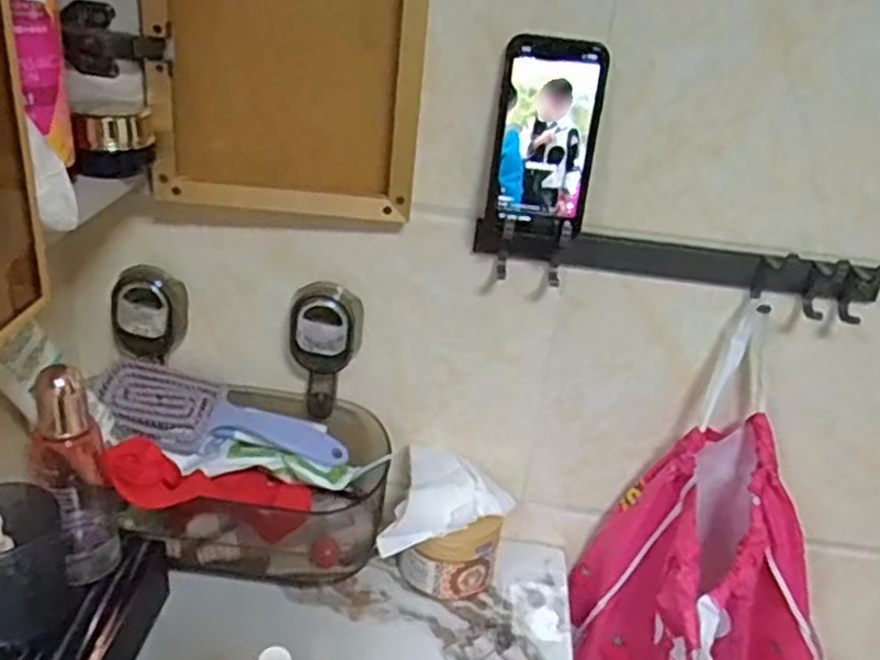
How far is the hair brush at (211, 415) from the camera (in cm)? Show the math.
Edges: (94, 382), (348, 462)
Physical span across the view: about 24.6 cm
Span in pixels = sqrt((348 - 94)^2 + (462 - 382)^2) = 266 px
Focal length: about 800 px
Depth = focal length * physical span / span in pixels = 800 * 24.6 / 266 = 74.0 cm
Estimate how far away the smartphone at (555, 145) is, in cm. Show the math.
Edges: (560, 37), (533, 232)
Physical span across the view: about 15.6 cm
Span in pixels = sqrt((560 - 533)^2 + (232 - 37)^2) = 197 px
Depth = focal length * physical span / span in pixels = 800 * 15.6 / 197 = 63.4 cm
